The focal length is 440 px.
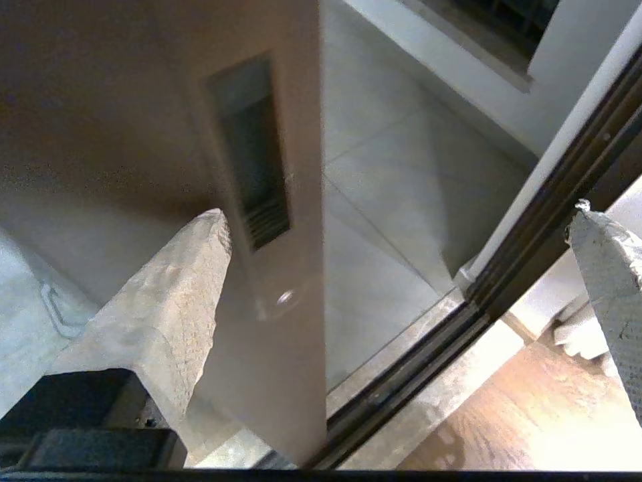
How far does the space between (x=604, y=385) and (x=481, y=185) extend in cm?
68.9

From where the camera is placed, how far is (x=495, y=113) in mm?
1415

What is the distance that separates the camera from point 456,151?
1.460 metres

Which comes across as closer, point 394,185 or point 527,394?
point 527,394

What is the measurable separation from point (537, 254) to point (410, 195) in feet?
1.832

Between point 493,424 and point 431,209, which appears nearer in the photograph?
point 493,424

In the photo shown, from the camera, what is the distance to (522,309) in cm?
104.9

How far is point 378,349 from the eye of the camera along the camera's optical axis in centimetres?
113.3

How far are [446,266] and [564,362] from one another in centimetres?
40.8

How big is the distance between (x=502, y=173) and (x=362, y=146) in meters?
0.485

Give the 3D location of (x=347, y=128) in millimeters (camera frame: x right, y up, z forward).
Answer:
(95, 387, 1503)

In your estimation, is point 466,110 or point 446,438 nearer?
point 446,438

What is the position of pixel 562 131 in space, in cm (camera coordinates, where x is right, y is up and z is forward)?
(38.3, 17.3, 65.1)

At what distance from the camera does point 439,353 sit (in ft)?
3.601

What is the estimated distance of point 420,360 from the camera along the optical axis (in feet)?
3.571

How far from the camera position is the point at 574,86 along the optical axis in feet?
3.840

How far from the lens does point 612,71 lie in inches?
21.27

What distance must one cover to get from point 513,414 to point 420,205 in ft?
2.148

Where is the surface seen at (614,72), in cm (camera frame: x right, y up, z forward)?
(39.1, 22.5, 54.0)

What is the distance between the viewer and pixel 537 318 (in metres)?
1.045

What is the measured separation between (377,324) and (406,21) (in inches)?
40.44
